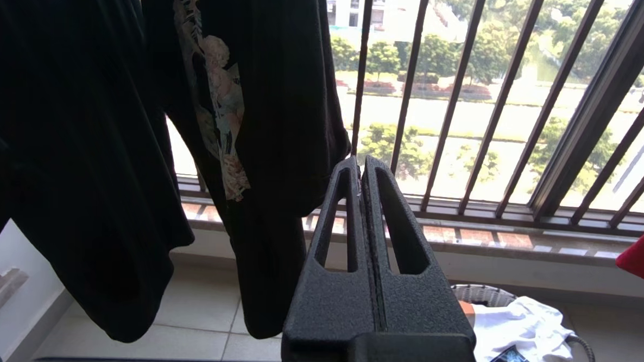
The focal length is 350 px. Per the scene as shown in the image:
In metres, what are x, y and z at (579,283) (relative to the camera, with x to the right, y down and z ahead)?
(0.973, 0.388, 1.307)

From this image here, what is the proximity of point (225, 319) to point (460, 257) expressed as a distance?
0.896 metres

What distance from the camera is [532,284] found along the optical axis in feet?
4.392

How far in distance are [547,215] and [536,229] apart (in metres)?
0.068

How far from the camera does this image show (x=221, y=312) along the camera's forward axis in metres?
1.336

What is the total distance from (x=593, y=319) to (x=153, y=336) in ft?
5.304

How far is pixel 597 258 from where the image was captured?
1.205m

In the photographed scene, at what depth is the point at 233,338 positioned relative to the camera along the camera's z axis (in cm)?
126.6

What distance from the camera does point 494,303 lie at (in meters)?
0.991

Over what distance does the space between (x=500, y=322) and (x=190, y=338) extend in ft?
3.355

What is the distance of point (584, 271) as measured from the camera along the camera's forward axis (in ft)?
4.121

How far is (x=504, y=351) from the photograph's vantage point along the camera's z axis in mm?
825

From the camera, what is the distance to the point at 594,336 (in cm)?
124.2

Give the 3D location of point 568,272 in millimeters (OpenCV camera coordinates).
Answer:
(903, 337, 1271)

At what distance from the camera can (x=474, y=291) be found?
1.008 meters

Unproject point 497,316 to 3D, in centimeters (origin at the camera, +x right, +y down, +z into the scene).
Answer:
(45.6, 35.4, 90.8)
